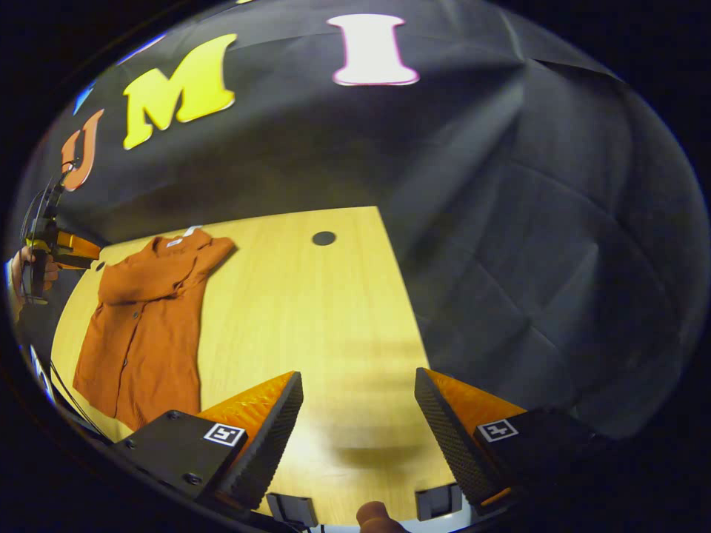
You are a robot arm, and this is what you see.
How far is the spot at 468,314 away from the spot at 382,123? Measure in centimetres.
66.0 cm or so.

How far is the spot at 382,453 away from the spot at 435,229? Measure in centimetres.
64.2 cm or so.

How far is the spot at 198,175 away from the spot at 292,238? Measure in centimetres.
32.4 cm or so.

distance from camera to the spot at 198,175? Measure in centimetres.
Approximately 46.9 cm.

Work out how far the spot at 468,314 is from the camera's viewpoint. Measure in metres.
About 0.683 m.

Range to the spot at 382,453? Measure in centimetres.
It's roughly 20.1 cm from the lens.

